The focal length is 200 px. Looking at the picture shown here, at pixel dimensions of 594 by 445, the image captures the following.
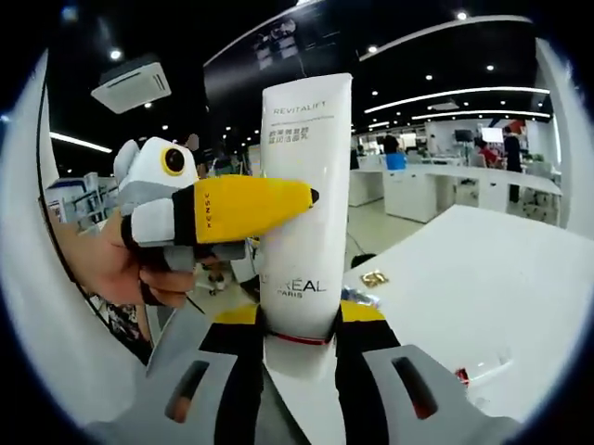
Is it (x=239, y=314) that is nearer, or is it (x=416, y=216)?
(x=239, y=314)

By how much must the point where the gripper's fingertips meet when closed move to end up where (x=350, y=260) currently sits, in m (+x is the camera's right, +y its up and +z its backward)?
(0.528, -0.387, -1.846)

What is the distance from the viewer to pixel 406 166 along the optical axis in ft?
10.22

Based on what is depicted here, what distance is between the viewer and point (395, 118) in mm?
5004

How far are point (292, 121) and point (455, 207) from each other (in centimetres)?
113.2

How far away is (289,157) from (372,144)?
19.726 ft

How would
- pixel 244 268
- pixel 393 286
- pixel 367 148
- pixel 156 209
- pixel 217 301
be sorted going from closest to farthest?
pixel 156 209, pixel 393 286, pixel 217 301, pixel 244 268, pixel 367 148

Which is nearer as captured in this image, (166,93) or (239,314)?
(239,314)

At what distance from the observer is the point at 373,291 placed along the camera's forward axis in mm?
432

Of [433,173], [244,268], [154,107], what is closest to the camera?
[244,268]

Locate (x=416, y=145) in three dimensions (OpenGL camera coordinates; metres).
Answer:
(3.533, 2.219, -4.846)

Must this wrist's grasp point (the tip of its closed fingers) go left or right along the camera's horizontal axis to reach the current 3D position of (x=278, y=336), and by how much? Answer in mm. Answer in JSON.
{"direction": "left", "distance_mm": 22}

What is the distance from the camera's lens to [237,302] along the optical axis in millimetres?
1608

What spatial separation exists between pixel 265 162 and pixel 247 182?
2.0 centimetres

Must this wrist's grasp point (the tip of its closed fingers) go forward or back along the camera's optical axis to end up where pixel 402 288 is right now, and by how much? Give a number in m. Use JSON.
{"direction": "forward", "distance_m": 0.282}

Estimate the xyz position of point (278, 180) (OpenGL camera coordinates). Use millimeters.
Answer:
(-7, 14, -72)

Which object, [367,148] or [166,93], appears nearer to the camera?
[166,93]

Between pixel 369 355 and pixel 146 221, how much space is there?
120 millimetres

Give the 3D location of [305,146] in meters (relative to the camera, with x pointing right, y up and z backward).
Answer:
(0.003, 0.031, -0.081)

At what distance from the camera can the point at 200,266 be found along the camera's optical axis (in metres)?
2.19

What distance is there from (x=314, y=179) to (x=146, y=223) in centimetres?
8.9

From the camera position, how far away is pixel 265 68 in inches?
19.45

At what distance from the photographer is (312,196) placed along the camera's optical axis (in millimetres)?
77

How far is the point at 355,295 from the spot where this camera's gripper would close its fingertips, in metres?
0.36

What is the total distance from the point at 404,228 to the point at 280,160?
2.74 m

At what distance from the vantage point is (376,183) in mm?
3828

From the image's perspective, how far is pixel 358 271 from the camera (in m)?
0.53
